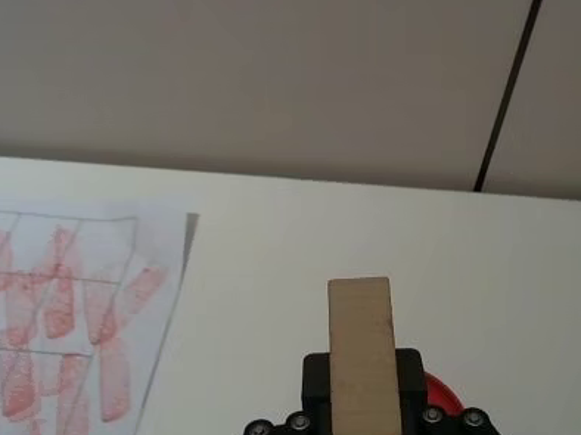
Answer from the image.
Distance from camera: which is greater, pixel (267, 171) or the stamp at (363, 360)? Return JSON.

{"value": "pixel (267, 171)"}

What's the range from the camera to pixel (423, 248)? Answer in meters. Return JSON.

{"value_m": 0.305}

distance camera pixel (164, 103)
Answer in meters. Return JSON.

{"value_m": 0.326}

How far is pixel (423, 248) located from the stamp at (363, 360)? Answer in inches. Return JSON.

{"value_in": 6.0}

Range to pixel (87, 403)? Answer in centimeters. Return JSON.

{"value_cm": 26.0}

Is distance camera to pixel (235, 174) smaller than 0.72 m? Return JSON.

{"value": true}

